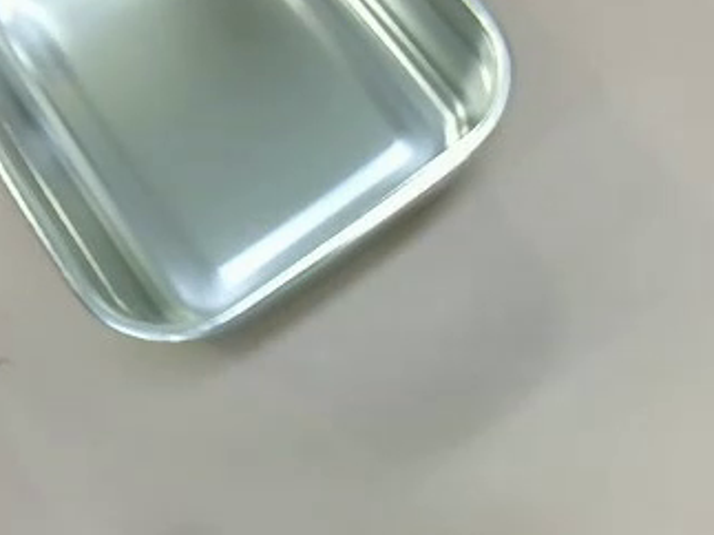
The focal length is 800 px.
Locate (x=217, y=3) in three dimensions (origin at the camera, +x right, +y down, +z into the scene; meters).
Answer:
(-0.046, -0.093, 0.266)

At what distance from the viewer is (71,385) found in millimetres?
244

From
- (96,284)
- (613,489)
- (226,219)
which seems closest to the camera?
(96,284)

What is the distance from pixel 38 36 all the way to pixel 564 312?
0.203m

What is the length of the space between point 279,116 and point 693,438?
0.542ft

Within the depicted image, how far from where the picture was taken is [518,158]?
0.827 feet

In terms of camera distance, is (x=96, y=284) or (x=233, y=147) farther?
(x=233, y=147)

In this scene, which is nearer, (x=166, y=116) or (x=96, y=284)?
(x=96, y=284)

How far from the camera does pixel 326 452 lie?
236mm

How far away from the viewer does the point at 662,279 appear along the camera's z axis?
24.2cm

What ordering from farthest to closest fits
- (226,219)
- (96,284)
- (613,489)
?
(226,219) > (613,489) > (96,284)

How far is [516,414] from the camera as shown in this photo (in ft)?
0.773

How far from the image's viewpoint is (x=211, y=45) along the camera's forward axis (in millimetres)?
263

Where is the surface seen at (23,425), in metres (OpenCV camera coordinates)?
(-0.108, 0.050, 0.242)

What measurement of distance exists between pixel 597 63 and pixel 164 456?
0.626ft

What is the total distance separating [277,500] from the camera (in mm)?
234

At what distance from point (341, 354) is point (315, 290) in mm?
21

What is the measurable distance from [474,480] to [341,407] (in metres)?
0.046

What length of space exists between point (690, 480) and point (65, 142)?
0.754ft

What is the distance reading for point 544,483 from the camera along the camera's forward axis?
0.231 meters

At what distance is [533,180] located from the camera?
250 mm

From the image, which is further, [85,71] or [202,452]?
[85,71]

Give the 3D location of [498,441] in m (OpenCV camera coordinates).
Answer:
(0.043, 0.051, 0.234)
